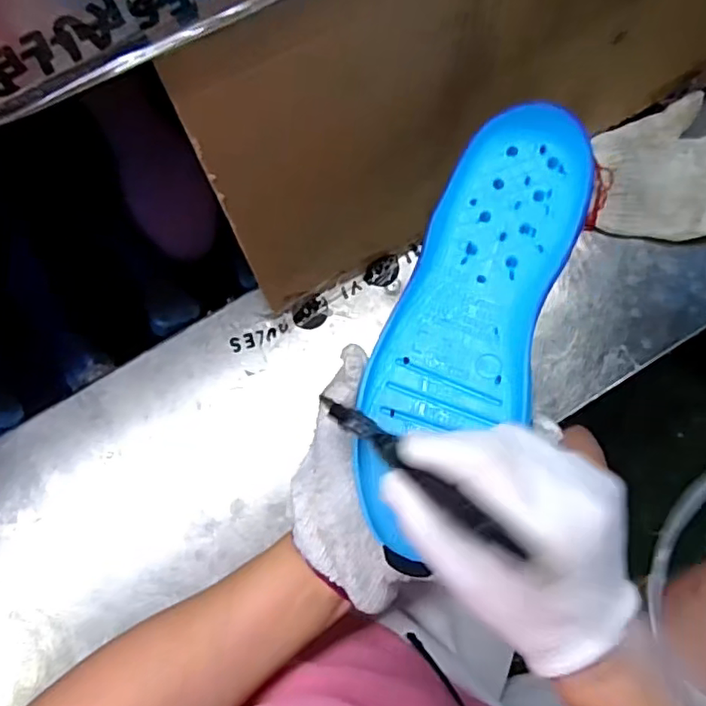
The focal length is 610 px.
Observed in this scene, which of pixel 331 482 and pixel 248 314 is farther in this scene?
pixel 248 314

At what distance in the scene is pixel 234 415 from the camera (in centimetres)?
52.0

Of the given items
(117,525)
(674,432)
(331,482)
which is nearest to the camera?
(331,482)

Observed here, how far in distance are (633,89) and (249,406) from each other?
1.395 ft

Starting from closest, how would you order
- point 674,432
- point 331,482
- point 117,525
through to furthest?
point 331,482 < point 117,525 < point 674,432

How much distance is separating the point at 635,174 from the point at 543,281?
0.294 metres

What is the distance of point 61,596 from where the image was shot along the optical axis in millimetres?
496

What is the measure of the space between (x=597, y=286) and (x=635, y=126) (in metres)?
0.156

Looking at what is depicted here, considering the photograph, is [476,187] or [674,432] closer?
[476,187]

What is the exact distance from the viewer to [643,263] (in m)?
0.549

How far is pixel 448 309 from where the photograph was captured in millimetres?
349

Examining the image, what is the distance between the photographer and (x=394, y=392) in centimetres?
34.8

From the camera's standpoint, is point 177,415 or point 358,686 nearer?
point 358,686

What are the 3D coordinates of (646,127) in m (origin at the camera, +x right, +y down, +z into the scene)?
(0.270, -0.208, 0.558)

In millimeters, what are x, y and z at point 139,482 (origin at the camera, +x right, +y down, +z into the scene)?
(-180, 109, 511)

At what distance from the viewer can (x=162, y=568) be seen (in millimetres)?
501

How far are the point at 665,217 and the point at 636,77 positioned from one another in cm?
12.3

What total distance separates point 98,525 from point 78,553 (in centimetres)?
2.7

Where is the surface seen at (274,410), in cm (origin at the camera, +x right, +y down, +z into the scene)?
(-6.8, 5.0, 52.2)

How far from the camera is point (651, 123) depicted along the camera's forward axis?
557mm

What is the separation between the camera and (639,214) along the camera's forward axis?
537 mm

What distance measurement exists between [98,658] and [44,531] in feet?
0.644

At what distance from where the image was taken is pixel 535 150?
1.150 ft
